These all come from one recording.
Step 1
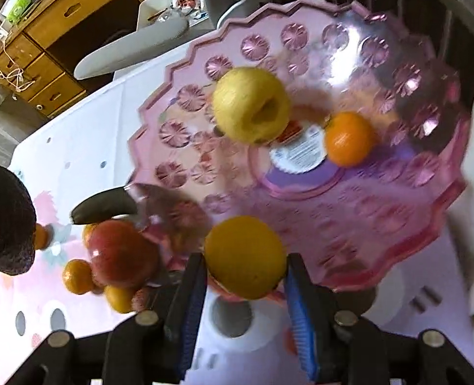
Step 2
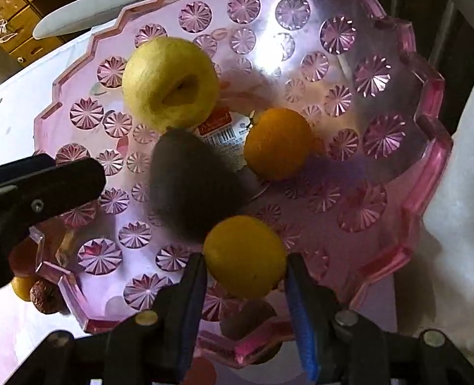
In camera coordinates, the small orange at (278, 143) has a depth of one hundred sixty-eight millimetres.
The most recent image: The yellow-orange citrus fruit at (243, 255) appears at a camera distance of one hundred nine millimetres.
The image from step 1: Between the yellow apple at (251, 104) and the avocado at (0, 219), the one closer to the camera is the avocado.
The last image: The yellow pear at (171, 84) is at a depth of one hundred seventy-eight millimetres.
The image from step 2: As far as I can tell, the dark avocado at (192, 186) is one hundred fifty-six millimetres from the camera.
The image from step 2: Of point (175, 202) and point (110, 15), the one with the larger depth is point (110, 15).
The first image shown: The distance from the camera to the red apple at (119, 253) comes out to two hundred thirty-four millimetres.
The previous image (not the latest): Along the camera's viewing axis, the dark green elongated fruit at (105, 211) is two hundred eighty-five millimetres out.
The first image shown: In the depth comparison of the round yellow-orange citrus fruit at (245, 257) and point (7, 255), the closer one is the round yellow-orange citrus fruit at (245, 257).
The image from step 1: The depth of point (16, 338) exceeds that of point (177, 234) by one hundred sixteen millimetres.
